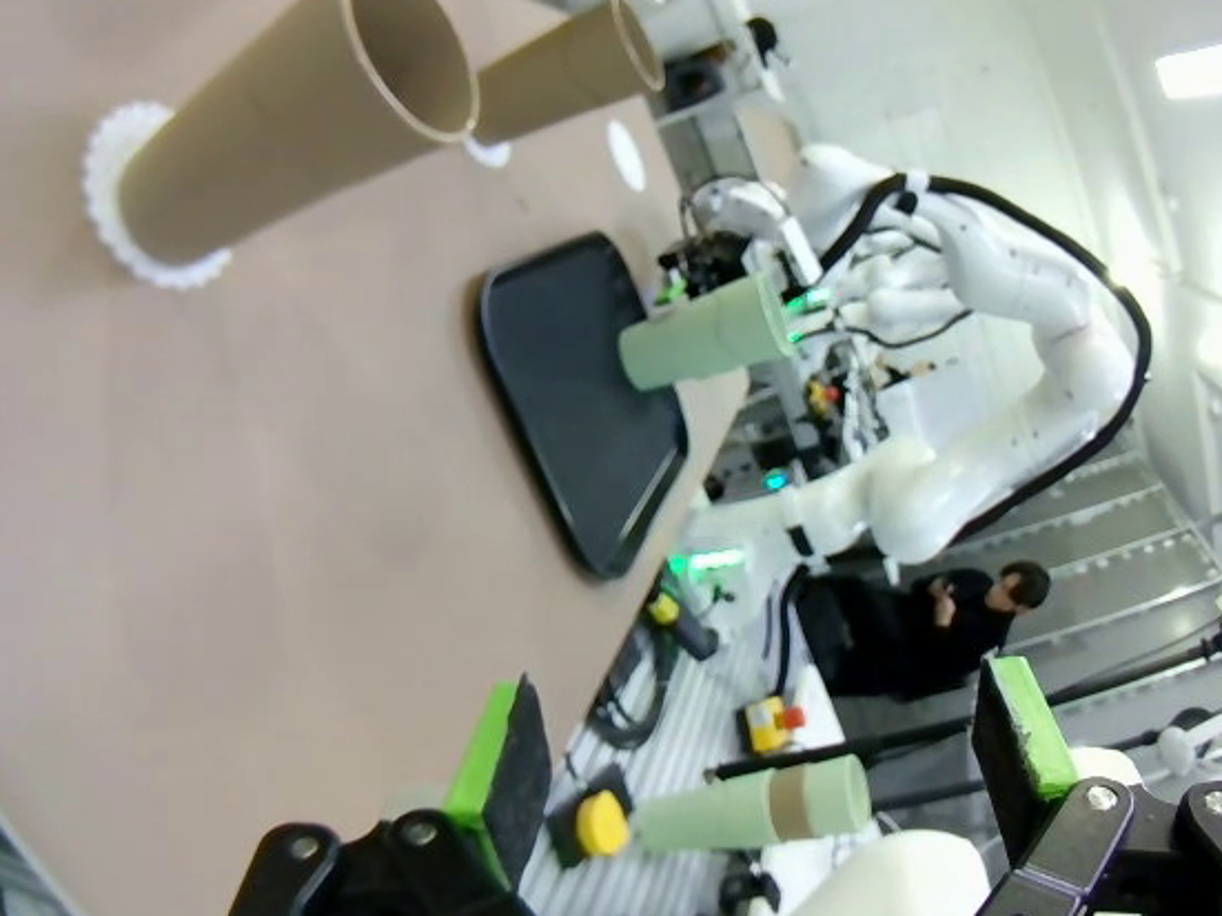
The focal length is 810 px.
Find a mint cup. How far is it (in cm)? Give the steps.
Pixel: (728, 329)
Edge pixels: (622, 358), (782, 312)
Apparent size = sqrt((782 - 622)^2 + (358 - 312)^2) = 166 px
Actual size: about 16.6 cm
Depth = focal length * actual size / apparent size = 810 * 16.6 / 166 = 81.0 cm
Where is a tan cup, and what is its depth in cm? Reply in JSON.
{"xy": [353, 85], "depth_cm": 24.5}
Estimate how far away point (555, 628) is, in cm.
55.3
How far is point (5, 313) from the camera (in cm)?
22.8
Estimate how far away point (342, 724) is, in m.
0.345
